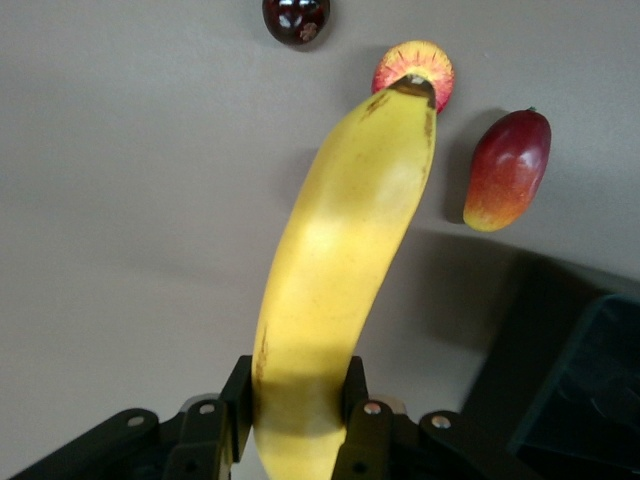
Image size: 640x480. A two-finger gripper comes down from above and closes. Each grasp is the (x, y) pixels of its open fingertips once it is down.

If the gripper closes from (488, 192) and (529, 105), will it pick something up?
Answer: No

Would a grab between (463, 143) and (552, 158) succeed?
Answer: Yes

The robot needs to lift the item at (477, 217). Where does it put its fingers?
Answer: [[458, 170], [547, 171]]

